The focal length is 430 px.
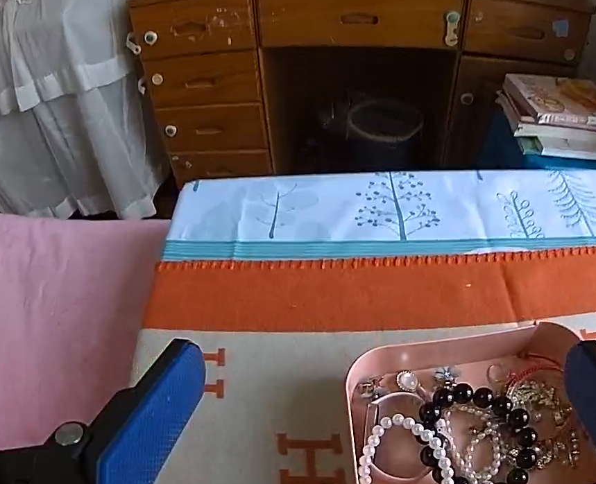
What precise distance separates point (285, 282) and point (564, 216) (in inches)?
11.93

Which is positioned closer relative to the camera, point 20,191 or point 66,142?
point 66,142

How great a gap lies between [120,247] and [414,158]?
0.954 m

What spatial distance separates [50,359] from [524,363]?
1.814 feet

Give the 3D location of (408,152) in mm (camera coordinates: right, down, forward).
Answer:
(329, -270, 1241)

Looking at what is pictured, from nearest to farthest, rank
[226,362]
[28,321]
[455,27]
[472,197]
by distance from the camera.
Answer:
[226,362], [472,197], [28,321], [455,27]

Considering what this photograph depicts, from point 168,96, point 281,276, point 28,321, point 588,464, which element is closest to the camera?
point 588,464

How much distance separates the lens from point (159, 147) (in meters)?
1.381

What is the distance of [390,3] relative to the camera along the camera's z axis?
85.1 cm

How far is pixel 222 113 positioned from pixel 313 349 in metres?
0.944

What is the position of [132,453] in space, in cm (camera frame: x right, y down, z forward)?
(-3.7, 4.5, 7.9)

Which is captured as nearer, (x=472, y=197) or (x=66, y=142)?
(x=472, y=197)

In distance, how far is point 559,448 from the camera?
0.237m

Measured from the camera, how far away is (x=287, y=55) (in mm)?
1169

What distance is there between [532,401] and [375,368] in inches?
4.84

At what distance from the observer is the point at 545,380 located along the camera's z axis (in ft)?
0.895

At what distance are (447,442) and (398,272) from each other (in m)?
0.162

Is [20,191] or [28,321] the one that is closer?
[28,321]

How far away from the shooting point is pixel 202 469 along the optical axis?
0.912ft

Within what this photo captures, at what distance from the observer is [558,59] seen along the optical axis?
865mm

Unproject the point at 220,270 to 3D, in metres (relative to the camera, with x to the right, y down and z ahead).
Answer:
(-0.073, 0.027, 0.396)

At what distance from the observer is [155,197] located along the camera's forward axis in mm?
1432

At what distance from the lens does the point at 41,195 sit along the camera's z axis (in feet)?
4.170
